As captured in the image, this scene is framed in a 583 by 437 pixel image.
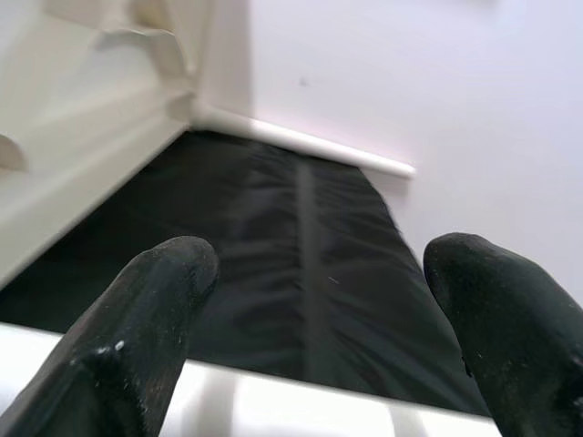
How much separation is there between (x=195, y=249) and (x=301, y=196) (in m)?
0.378

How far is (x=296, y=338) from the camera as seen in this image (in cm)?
24.1

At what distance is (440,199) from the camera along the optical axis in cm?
60.6

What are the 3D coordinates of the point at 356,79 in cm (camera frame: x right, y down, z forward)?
(9.9, -20.5, 56.2)

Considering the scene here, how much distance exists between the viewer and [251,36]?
55.2 centimetres

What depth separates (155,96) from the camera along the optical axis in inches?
16.43

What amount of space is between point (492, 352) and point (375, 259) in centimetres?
30.8

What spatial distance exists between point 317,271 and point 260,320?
3.62 inches

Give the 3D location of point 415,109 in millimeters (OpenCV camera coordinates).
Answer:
(190, -160, 565)

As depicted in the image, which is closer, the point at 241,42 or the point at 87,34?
the point at 87,34

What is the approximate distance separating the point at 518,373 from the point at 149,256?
2.90 inches

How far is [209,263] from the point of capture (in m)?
0.092

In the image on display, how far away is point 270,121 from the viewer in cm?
59.2

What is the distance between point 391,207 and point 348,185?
0.403ft

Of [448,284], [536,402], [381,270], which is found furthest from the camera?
[381,270]

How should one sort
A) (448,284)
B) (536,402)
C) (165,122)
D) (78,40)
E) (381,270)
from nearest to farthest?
(536,402) → (448,284) → (78,40) → (381,270) → (165,122)

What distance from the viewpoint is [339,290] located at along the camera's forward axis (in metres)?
0.306

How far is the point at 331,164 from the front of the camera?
59.0 cm

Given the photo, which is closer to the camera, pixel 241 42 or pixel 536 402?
pixel 536 402

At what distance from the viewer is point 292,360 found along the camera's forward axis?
220mm

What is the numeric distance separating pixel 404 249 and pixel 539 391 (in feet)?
1.179

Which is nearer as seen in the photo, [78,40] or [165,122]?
[78,40]

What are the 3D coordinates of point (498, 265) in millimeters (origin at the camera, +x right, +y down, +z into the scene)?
(42, 10, 74)
